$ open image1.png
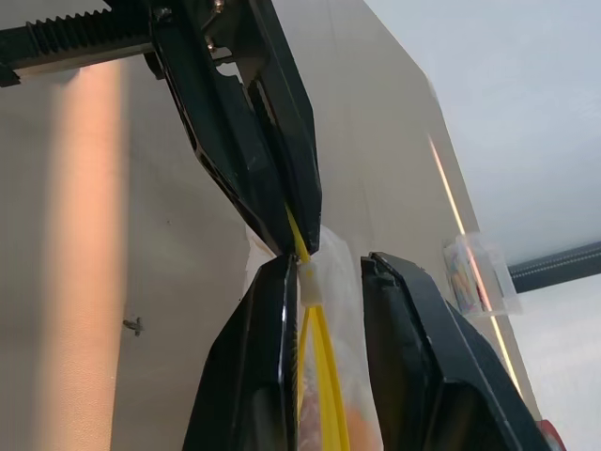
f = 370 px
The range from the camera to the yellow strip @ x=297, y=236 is 0.102 m.
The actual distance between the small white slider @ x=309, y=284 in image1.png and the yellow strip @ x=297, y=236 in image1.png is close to 0.015 m.
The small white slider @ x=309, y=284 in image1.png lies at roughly 0.094 m from the camera.
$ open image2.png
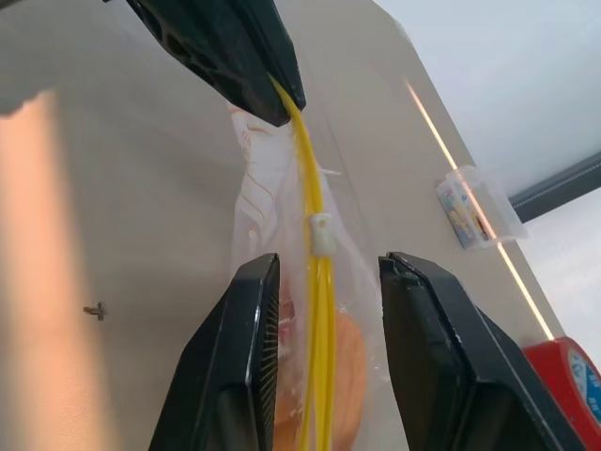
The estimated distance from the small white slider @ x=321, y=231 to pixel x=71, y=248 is 0.112 m.
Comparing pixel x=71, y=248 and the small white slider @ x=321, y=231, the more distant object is pixel x=71, y=248.
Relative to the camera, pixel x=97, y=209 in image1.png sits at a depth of 0.154 m.
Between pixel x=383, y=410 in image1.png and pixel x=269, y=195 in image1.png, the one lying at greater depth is pixel x=269, y=195 in image1.png.
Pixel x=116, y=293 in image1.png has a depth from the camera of 0.148 m.
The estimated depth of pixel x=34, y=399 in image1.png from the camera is 0.117 m.
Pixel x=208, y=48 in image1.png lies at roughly 0.098 m from the camera.
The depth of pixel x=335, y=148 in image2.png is 0.332 m.
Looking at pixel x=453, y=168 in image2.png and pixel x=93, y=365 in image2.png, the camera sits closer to pixel x=93, y=365 in image2.png.
